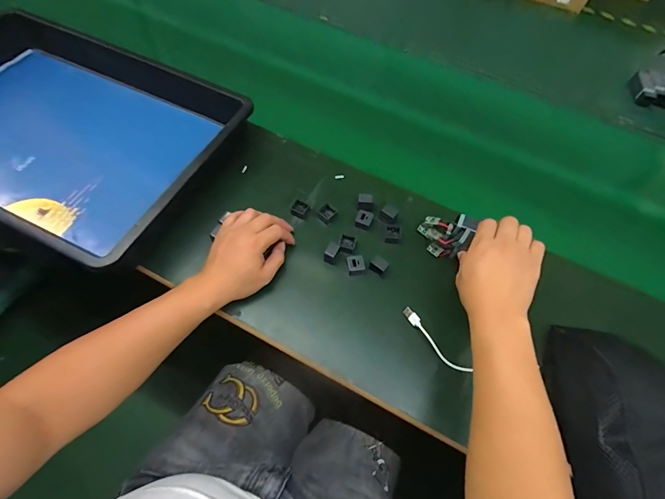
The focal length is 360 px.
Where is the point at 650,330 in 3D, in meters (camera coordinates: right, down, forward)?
(0.457, 0.116, 0.517)

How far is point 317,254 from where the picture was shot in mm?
554

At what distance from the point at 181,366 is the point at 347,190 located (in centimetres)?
63.5

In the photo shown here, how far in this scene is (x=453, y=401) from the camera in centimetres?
47.2

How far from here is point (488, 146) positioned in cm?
89.2

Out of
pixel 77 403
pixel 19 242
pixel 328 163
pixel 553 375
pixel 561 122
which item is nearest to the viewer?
pixel 77 403

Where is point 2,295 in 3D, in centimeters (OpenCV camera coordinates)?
(-101.2, 14.2, 110.5)

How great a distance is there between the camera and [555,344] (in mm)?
496

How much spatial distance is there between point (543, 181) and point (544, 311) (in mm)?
403

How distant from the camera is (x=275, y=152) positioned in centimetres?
64.9

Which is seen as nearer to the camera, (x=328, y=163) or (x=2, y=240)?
(x=328, y=163)

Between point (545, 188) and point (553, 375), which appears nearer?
point (553, 375)

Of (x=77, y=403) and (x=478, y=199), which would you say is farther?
(x=478, y=199)

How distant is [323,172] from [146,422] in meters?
0.727

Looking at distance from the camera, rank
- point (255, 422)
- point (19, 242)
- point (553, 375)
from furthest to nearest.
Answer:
point (19, 242) → point (255, 422) → point (553, 375)

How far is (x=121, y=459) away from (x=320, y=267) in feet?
2.244

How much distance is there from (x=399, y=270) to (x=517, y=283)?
0.169 meters

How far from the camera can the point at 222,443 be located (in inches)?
20.19

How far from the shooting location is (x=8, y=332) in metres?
1.171

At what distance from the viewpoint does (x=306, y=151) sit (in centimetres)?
65.8

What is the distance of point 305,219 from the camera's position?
58.8 cm

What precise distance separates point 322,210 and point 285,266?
11.2cm

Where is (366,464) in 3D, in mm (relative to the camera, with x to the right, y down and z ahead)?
(52, 335, 560)
